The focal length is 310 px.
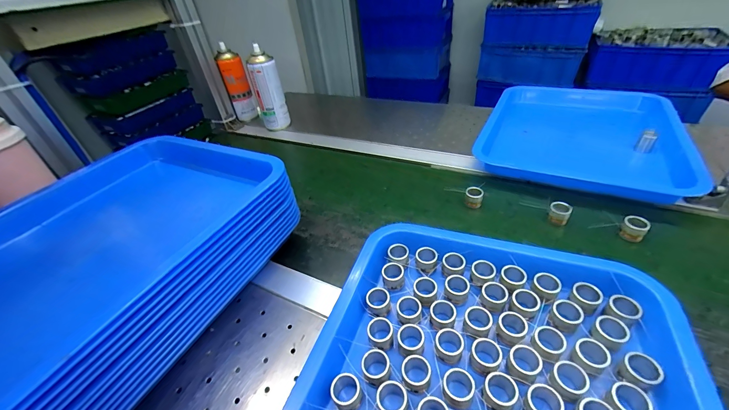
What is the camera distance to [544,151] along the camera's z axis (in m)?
0.57

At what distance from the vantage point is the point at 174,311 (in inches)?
10.93

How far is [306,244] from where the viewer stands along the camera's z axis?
17.12 inches

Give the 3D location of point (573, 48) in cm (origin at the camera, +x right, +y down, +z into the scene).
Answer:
(92.1, -68.7, 134.8)

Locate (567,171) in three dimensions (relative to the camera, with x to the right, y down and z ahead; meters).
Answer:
(0.357, -0.060, 0.538)

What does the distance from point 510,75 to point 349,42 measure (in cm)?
92.3

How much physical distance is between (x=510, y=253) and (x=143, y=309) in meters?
0.36

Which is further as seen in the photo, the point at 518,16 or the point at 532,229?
the point at 518,16

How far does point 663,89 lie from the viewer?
1276mm

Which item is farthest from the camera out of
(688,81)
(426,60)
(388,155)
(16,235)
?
(426,60)

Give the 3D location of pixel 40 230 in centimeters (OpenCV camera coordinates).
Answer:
(-41.5, 3.3, 39.2)

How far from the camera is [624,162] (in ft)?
1.74

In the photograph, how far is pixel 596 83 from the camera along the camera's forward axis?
4.550 feet

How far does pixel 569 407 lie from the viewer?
0.803ft

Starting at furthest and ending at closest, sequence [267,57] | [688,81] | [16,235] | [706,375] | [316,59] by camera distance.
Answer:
1. [316,59]
2. [688,81]
3. [267,57]
4. [16,235]
5. [706,375]

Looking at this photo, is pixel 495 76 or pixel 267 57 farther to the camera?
pixel 495 76

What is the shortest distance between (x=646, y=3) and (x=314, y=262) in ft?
7.98

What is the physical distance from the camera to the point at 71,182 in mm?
411

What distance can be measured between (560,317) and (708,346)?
0.13m

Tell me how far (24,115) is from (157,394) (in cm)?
44.9

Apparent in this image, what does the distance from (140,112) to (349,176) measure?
1.30 meters

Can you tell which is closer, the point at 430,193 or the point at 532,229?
the point at 532,229

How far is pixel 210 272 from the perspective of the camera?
303 millimetres
